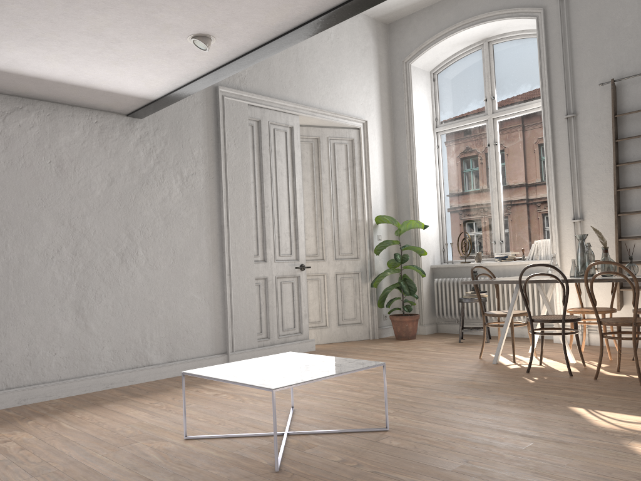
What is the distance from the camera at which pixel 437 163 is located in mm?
7960

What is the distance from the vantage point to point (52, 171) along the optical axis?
4.65 meters

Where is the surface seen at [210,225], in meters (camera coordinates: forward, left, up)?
(5.70, 1.13, 0.20)

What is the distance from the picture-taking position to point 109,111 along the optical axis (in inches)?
196

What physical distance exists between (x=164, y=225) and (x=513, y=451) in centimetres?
375

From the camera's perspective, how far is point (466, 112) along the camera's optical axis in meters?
7.67

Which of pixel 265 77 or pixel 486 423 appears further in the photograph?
pixel 265 77

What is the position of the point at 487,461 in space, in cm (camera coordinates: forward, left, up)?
(265, -80, -104)

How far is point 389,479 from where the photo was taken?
249cm

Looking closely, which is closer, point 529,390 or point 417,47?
point 529,390

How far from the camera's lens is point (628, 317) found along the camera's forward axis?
14.7ft

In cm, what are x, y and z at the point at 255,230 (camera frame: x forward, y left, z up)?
(614, 72, 17)

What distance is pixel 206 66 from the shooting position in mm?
4028

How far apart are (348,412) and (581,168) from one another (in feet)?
13.4

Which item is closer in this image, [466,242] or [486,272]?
[486,272]

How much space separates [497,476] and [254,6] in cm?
274

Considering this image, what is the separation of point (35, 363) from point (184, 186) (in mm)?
2086

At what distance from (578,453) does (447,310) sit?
478 cm

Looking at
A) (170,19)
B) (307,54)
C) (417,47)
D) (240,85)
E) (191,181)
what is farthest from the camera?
(417,47)

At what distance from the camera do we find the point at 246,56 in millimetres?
3826

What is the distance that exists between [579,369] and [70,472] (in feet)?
13.1

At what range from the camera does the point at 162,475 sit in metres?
2.68

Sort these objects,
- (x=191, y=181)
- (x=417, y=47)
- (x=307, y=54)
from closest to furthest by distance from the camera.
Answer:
(x=191, y=181) < (x=307, y=54) < (x=417, y=47)
